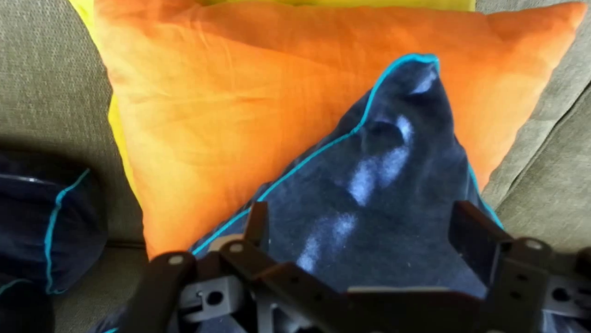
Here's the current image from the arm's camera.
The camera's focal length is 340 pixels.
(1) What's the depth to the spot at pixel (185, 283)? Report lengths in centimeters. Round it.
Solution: 10 centimeters
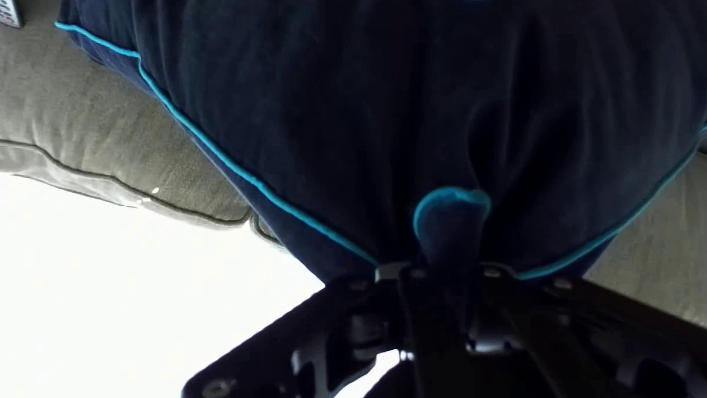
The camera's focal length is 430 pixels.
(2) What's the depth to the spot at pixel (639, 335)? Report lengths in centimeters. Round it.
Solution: 10 centimeters
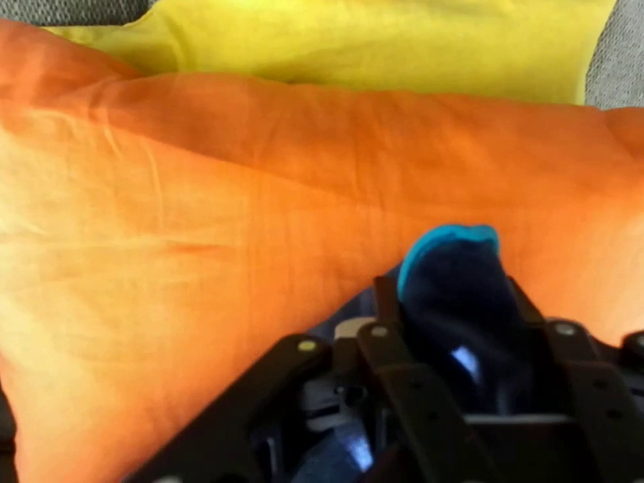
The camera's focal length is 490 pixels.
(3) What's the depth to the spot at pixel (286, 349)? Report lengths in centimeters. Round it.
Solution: 12 centimeters
